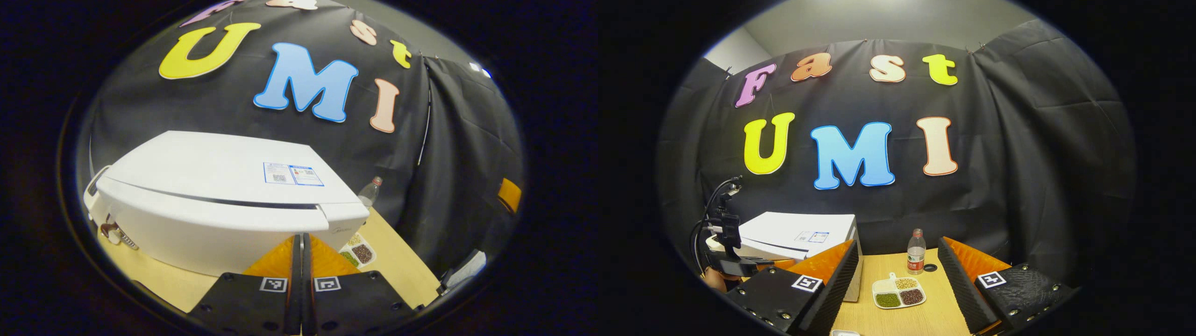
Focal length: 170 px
The depth of the spot at (849, 125) is 0.644 m.
Looking through the camera, the microwave oven at (797, 237) is about 0.337 m away.
The distance between the lens and the bottle at (915, 252) is 0.436 m.
Depth comparison of the spot at (905, 238) and the divided food tray at (898, 293): the farther is the spot at (905, 238).
Of the spot at (1001, 246) and the spot at (965, 258), the more distant from the viewpoint is the spot at (1001, 246).
As for the spot at (836, 115) and the spot at (926, 270), the farther away is the spot at (836, 115).
